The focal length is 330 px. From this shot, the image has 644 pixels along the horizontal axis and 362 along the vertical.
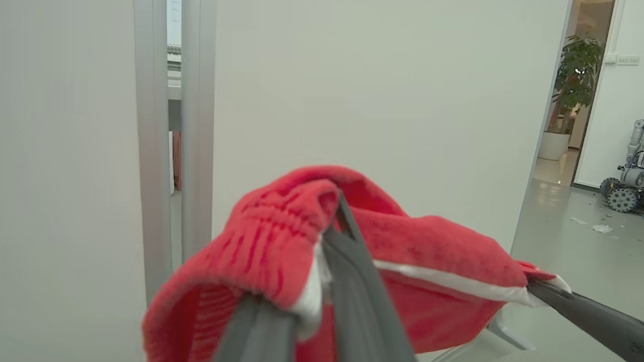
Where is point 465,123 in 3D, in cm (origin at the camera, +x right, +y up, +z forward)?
(31.0, 12.5, 72.0)

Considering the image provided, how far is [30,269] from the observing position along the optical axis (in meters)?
0.319

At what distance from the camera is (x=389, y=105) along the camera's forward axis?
1.873ft

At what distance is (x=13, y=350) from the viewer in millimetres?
325

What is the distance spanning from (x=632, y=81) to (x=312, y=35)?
420.5 cm

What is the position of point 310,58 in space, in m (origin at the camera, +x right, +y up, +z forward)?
(-0.015, 0.172, 0.453)

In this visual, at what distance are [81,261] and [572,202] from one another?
12.424ft

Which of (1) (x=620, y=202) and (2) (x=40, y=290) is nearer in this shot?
(2) (x=40, y=290)

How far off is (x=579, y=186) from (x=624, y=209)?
794 mm

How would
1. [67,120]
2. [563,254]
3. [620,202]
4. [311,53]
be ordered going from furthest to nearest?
[620,202]
[563,254]
[311,53]
[67,120]

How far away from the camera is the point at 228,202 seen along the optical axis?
437mm

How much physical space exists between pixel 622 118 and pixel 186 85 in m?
4.443

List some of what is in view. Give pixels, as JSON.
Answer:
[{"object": "red garment", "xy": [445, 259]}]

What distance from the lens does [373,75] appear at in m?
0.530

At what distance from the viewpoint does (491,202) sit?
887 mm

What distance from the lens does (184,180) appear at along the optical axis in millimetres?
399

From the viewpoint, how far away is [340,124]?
515 mm

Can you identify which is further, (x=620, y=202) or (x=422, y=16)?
(x=620, y=202)
